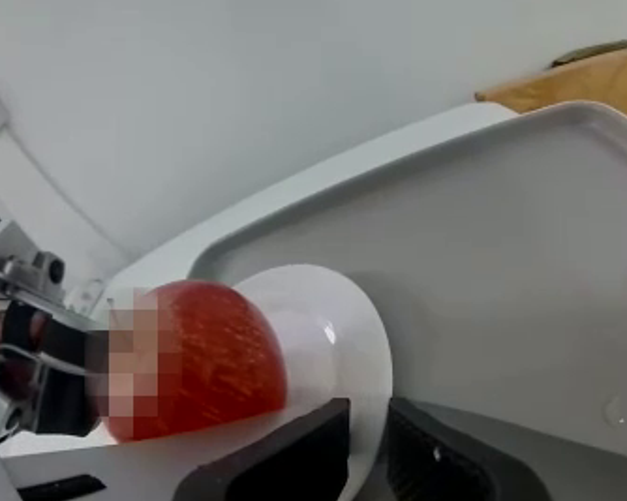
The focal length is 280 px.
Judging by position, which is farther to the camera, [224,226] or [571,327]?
[224,226]

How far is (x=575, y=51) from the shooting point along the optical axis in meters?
0.335

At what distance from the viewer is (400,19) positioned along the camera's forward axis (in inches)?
14.43

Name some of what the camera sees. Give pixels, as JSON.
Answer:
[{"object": "apple", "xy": [213, 357]}, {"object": "plate", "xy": [336, 336]}]

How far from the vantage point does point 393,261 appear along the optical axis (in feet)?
0.576

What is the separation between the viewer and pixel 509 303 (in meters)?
0.116

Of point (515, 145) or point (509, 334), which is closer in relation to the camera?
point (509, 334)

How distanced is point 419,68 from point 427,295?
44.1cm

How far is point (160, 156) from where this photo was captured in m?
0.539

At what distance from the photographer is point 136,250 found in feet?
2.324

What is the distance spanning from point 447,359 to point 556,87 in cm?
51.8

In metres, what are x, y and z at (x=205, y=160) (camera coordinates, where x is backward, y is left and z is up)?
(-0.543, 0.213, 0.175)

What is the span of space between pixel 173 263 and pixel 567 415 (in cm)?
48.8

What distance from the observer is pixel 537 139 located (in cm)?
17.2

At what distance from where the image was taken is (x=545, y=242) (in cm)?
12.3

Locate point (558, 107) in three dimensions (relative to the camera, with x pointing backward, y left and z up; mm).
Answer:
(-157, -182, 115)

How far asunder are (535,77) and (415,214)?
0.413 meters
